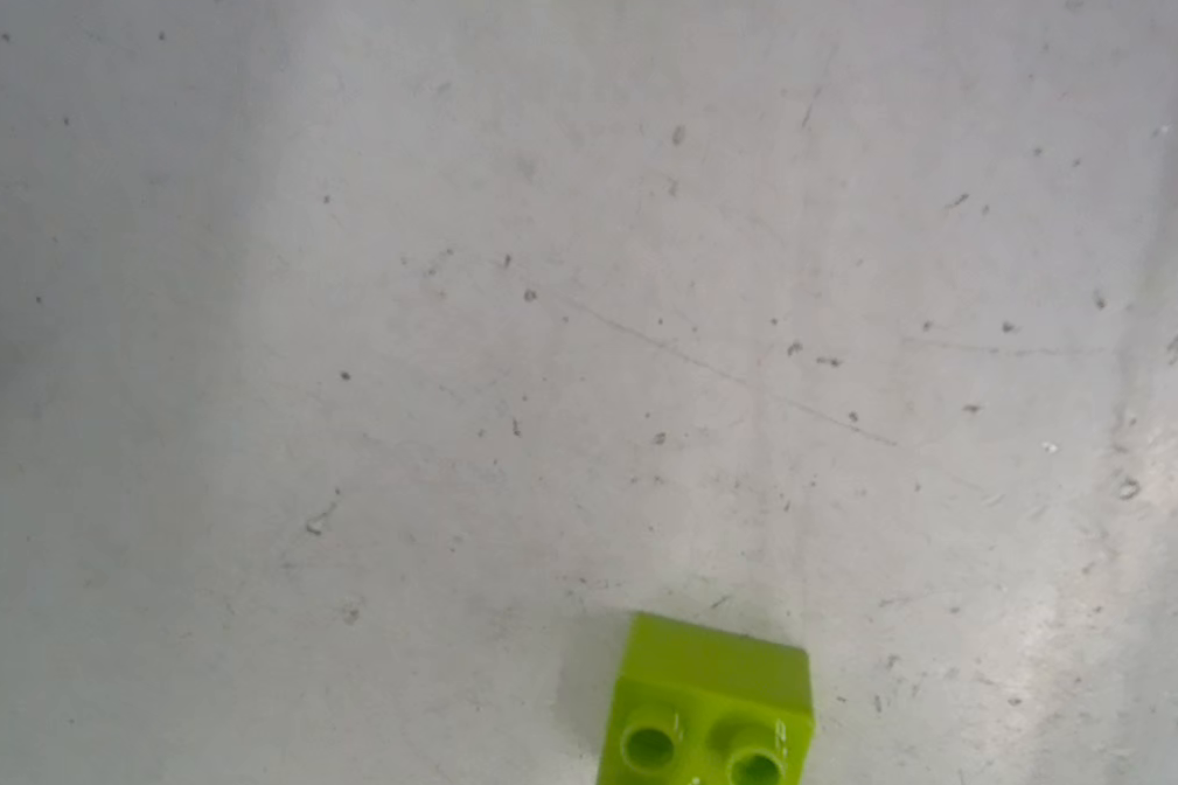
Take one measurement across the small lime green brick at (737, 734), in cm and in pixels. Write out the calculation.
True size ≈ 2.9 cm
Endpoints: (612, 710), (806, 748)
Size in the image = √((806 − 612)² + (748 − 710)²) = 198 px
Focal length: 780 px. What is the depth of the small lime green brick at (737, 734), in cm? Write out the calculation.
Distance from the camera = focal length × true size / size in the image = 780 × 2.9 / 198 = 11.4 cm
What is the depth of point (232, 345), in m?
0.120
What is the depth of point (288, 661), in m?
0.139
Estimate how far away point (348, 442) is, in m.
0.124
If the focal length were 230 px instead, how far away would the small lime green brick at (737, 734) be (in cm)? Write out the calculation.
Distance from the camera = focal length × true size / size in the image = 230 × 2.9 / 198 = 3.4 cm
